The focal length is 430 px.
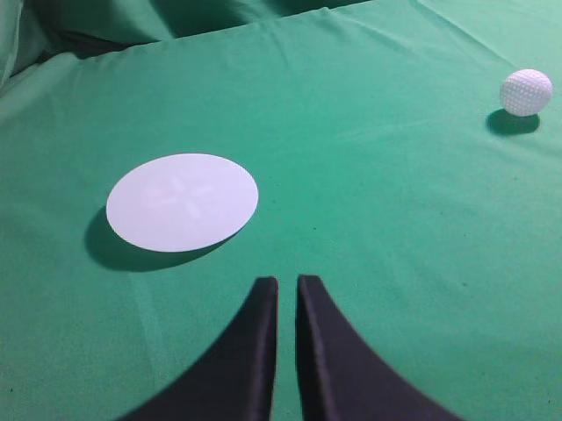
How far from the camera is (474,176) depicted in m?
0.334

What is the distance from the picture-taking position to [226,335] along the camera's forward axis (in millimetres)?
87

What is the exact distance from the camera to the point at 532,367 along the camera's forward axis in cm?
21.9

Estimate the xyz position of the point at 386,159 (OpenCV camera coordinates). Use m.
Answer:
(0.089, -0.031, 0.365)

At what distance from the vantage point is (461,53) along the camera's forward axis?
49.7cm

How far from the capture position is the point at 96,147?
1.418ft

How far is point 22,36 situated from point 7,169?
278 millimetres

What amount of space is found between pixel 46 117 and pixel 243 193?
0.957 ft

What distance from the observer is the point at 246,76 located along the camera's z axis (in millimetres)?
523

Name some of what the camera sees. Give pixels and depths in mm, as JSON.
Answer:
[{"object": "ball", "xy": [526, 91], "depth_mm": 361}, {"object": "flat white round plate", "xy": [182, 200], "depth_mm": 342}]

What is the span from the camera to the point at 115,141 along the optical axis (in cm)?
43.7

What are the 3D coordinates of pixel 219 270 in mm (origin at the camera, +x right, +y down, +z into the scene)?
(-41, 50, 292)

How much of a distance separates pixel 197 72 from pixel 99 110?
129 mm

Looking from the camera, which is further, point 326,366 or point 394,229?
point 394,229

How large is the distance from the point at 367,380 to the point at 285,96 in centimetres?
42.4

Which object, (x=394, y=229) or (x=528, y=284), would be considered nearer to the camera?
(x=528, y=284)

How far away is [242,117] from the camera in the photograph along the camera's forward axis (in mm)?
448

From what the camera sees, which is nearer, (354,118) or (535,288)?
(535,288)
